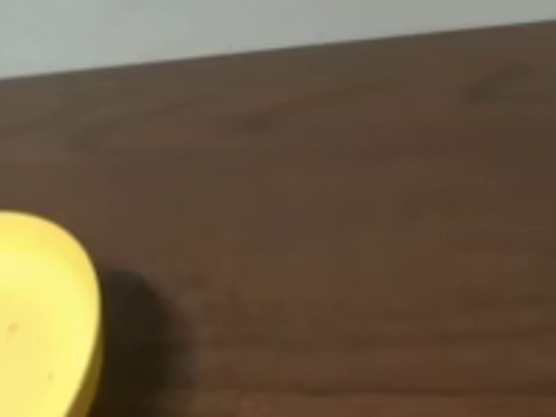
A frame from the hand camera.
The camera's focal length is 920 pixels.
Could you work out the distance between the spot at pixel (551,344) and the spot at pixel (401,165)? (in m) Just the number.

0.151

Estimate depth: the spot at pixel (285,415). (in m) Just the number.

0.342

What depth does the camera see the spot at pixel (551,344) at? (in m) Just the number.

0.345

The spot at pixel (401,165) or the spot at pixel (361,367): which one is farther away from the camera?

spot at pixel (401,165)

What's the distance from my viewpoint to the spot at pixel (390,222)? (in m) Just the number.

0.430

Tell me how far into the scene the spot at pixel (4,299) sits, measured from the camera. (in m) Just the number.

0.377

Please report the distance between the lens and the spot at pixel (327,395). (in m) Just the number.

0.346

What is the true 3D distance from the spot at pixel (327,395) to the spot at pixel (285,415)? (in m) Just the number.

0.018

